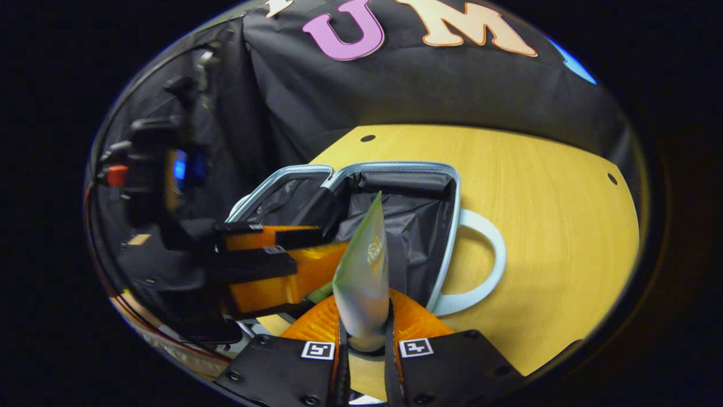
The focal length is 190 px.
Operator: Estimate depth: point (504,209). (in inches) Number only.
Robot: 11
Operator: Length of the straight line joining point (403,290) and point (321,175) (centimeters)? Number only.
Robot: 33
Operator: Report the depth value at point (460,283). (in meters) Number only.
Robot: 0.21
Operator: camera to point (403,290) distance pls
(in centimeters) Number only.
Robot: 23
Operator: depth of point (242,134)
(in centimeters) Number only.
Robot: 58
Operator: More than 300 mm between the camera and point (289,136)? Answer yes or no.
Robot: Yes
